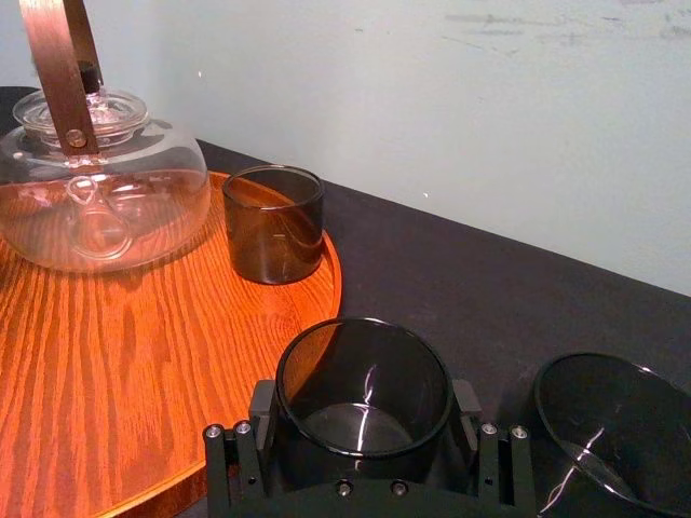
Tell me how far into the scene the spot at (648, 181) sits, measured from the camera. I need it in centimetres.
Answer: That's 30.1 cm.
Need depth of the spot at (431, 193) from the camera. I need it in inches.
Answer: The camera is 15.6 in from the spot at (431, 193).
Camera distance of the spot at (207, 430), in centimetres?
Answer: 15.1 cm, roughly.
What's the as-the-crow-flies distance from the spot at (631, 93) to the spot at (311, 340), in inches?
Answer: It's about 10.8 in.
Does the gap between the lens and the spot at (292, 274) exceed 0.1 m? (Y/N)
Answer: Y
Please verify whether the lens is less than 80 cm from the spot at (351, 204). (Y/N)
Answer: Y
